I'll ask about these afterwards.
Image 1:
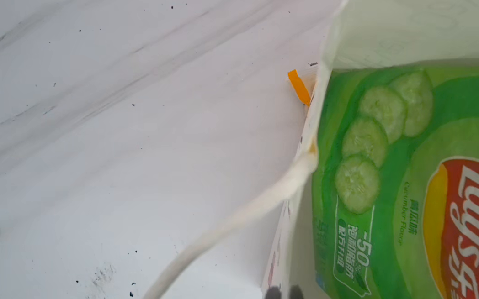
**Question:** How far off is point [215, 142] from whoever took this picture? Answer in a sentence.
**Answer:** From the viewpoint of this photo, point [215, 142] is 0.360 meters away.

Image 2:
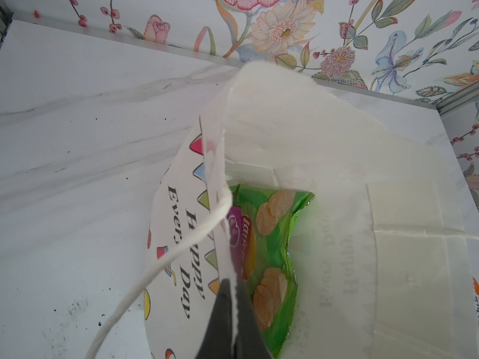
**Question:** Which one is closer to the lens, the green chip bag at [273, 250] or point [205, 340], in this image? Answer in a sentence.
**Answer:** The nearer to the camera, of the green chip bag at [273, 250] and point [205, 340], is point [205, 340].

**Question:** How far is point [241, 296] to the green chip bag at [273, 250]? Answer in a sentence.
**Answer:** Measured point to point, point [241, 296] and the green chip bag at [273, 250] are 0.165 meters apart.

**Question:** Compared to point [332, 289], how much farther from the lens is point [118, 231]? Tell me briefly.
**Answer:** Depth-wise, point [118, 231] exceeds point [332, 289] by 0.091 meters.

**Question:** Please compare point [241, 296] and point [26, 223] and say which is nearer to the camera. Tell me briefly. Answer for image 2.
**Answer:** Depth-wise, of point [241, 296] and point [26, 223], the nearer is point [241, 296].

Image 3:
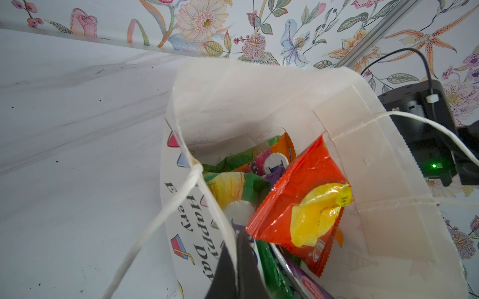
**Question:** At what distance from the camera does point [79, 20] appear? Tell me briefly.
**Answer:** Point [79, 20] appears at a camera distance of 0.361 meters.

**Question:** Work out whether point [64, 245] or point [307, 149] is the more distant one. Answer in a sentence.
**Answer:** Comparing how far point [64, 245] and point [307, 149] are from the camera, the farther is point [64, 245].

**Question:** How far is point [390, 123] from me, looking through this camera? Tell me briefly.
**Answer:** Looking through the camera, point [390, 123] is about 0.164 meters away.

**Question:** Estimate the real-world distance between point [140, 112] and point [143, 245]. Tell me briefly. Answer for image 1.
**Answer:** The Euclidean distance from point [140, 112] to point [143, 245] measures 0.138 meters.

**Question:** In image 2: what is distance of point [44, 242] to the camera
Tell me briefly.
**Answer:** Along the camera's viewing axis, point [44, 242] is 0.274 meters out.

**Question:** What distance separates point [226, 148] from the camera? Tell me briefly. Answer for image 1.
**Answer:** The range from the camera to point [226, 148] is 0.358 meters.

